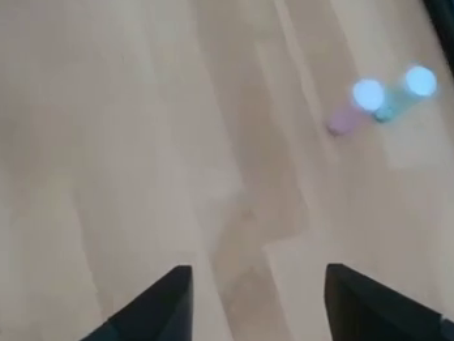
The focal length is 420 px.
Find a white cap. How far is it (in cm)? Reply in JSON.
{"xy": [367, 90], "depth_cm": 33.3}
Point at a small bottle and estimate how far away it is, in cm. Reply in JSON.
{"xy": [416, 88], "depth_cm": 34.1}
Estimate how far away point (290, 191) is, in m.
0.373
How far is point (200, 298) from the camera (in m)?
0.343
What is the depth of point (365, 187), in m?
0.386
